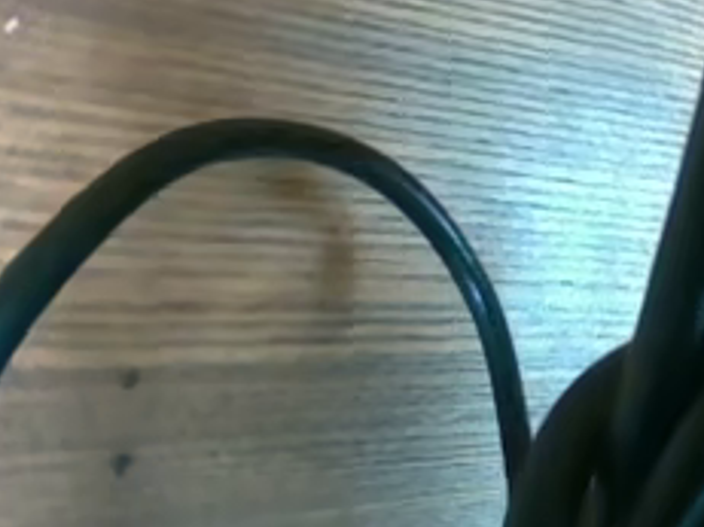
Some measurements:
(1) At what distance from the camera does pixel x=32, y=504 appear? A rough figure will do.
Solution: 17 centimetres or so.
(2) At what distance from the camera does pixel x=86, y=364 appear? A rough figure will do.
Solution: 17 centimetres or so.
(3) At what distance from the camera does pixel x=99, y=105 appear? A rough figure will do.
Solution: 16 centimetres or so.
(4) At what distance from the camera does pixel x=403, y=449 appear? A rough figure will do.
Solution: 20 centimetres or so.
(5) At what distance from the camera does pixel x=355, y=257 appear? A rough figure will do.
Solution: 18 centimetres or so.
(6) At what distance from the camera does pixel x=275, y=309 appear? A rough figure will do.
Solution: 18 centimetres or so.
